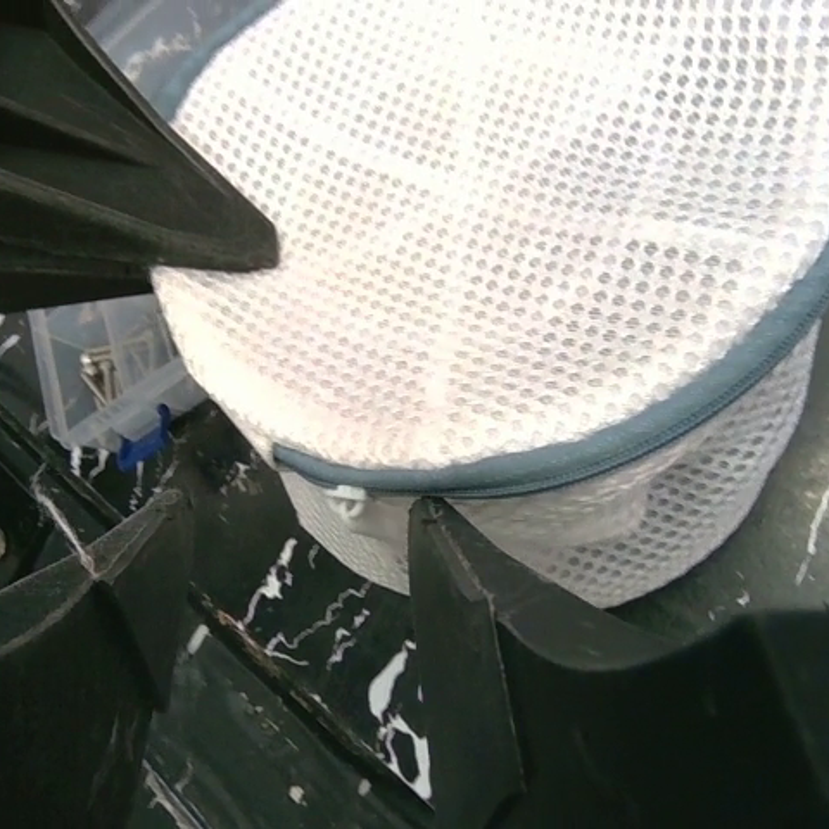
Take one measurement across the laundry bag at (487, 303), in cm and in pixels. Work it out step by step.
Physical size: about 13.5 cm
Endpoints: (161, 303), (828, 303)
Apparent size = 828 - 161 = 667 px
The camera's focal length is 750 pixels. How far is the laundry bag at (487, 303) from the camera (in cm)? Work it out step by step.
Depth = focal length * physical size / apparent size = 750 * 13.5 / 667 = 15.2 cm
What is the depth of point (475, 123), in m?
0.183
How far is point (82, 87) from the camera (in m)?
0.178
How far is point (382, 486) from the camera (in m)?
0.146
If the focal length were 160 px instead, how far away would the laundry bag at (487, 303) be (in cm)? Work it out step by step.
Depth = focal length * physical size / apparent size = 160 * 13.5 / 667 = 3.2 cm
